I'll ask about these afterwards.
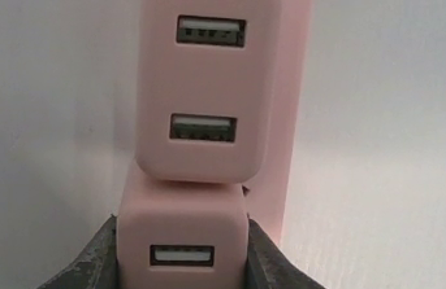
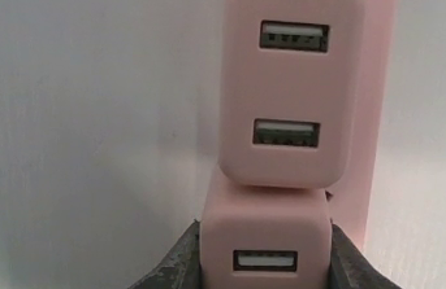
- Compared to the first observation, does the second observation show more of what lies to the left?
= yes
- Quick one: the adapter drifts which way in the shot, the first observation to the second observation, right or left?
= right
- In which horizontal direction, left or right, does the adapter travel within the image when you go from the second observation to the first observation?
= left
